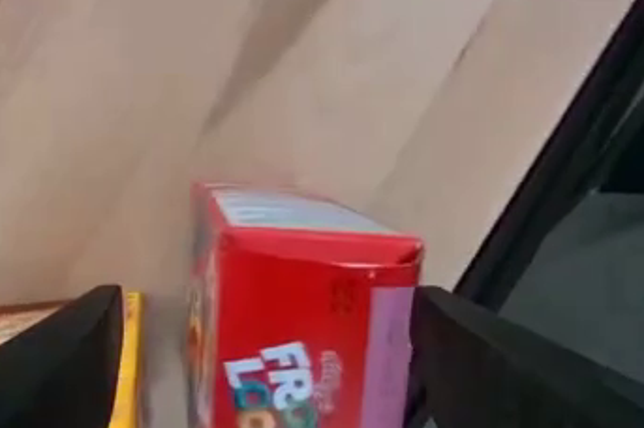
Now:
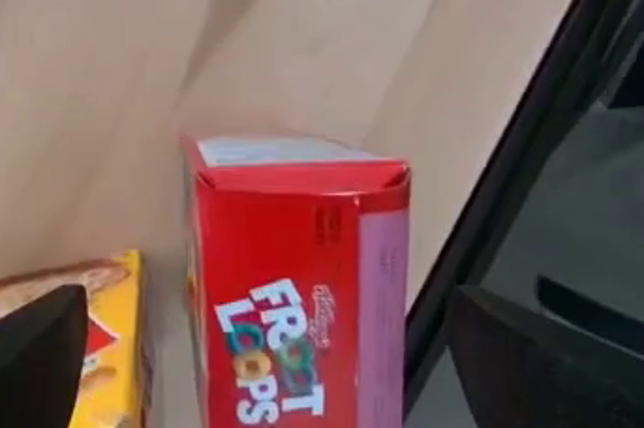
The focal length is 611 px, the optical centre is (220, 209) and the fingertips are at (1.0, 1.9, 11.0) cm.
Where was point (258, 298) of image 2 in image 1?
[268, 358]
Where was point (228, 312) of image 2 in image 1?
[237, 369]
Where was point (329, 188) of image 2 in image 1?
[346, 259]
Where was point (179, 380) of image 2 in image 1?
out of view
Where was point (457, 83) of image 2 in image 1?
[463, 158]
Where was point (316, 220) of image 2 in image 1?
[331, 289]
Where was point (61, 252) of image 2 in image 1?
[63, 286]
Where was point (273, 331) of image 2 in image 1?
[279, 391]
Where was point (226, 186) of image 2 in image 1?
[246, 246]
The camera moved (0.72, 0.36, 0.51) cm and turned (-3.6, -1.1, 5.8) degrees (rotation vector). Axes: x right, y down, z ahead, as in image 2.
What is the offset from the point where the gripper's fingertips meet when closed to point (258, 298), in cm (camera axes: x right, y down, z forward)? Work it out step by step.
Same point in image 1: (268, 358)
Lens distortion: small
Corrected for the turn = (268, 358) rotated by (3.6, 1.1, -5.8) degrees = (292, 312)
Shift in x = 292 - 258 = 34 px
Pixels from centre = 292 - 220 = 72 px
Depth = (focal length × move right - pixels from centre × move ahead) / shift = (611 × 0.72 - 72 × 0.51) / 34 = (439.92 - 36.72) / 34 = 403.2 / 34 = 11.9 cm
Right of the camera = (x - centre x) × depth / focal length = (258 - 220) × 11.9 / 611 = 0.7 cm
Down from the camera = (y - centre y) × depth / focal length = (298 - 209) × 11.9 / 611 = 1.7 cm
From the fingertips = (right, down, depth) - fingertips = (0.7, 1.7, 11.9) - (1.0, 1.9, 11.0) = (-0.3, -0.2, 0.9) cm
Is that point where the fingertips would close? maybe
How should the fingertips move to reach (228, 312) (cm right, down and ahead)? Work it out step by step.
Same point in image 1: (237, 369)
Lens distortion: small
Corrected for the turn = (237, 369) rotated by (3.6, 1.1, -5.8) degrees = (262, 326)
Shift in x = 262 - 228 = 34 px
Pixels from centre = 262 - 220 = 42 px
Depth = (focal length × move right - pixels from centre × move ahead) / shift = (611 × 0.72 - 42 × 0.51) / 34 = (439.92 - 21.42) / 34 = 418.5 / 34 = 12.3 cm
Right of the camera = (x - centre x) × depth / focal length = (228 - 220) × 12.3 / 611 = 0.2 cm
Down from the camera = (y - centre y) × depth / focal length = (312 - 209) × 12.3 / 611 = 2.1 cm
From the fingertips = (right, down, depth) - fingertips = (0.2, 2.1, 12.3) - (1.0, 1.9, 11.0) = (-0.8, 0.2, 1.3) cm
Is that point where the fingertips would close? maybe
